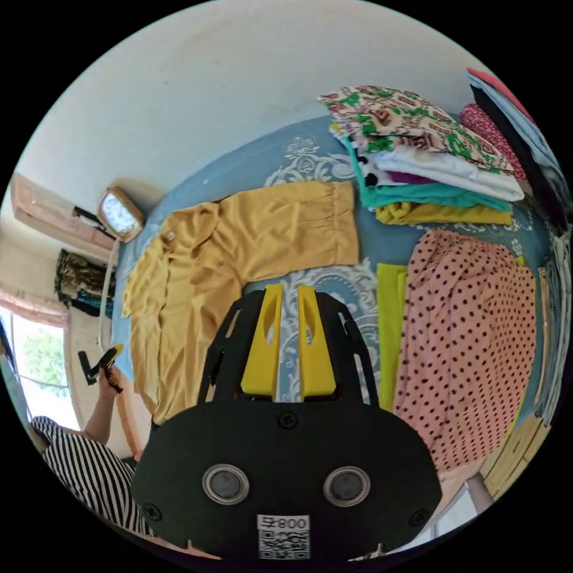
Please report the distance between the lens and the point at (397, 236). [centimetres] Reply in plain English.

I'd estimate 26.4 cm.

The point at (397, 236) is how far from the point at (175, 175)? [centimetres] Reply in plain English.

Roughly 100.0 cm in a straight line.

Nearer to camera: the point at (175, 289), or the point at (175, 175)? Reply in plain English.

The point at (175, 289), by the look of it.

How far away does the point at (262, 162) sit from the point where this was shot? [centimetres] Reply in plain English.

44.7 cm.

What's the depth of the point at (258, 240) in this frame? [centimetres] Reply in plain English.

36.9 cm from the camera.

What's the camera depth reading for the point at (412, 293)? [centimetres] Reply in plain English.

That's 21.6 cm.

what is distance of the point at (401, 380) to the camera
[centimetres] Reply in plain English.

Maybe 20.1 cm.

